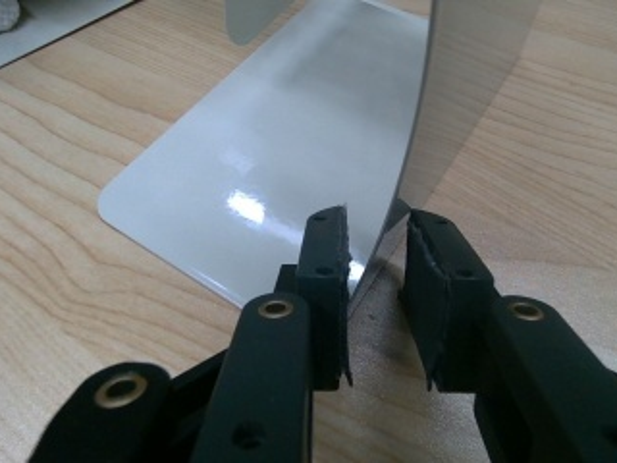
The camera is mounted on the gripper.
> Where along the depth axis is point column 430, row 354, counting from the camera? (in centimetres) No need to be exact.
8cm
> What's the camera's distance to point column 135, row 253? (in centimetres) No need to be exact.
12cm
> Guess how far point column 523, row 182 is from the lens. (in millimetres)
125mm
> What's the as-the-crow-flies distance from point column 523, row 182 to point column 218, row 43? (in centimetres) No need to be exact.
13cm
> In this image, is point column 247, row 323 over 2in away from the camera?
yep
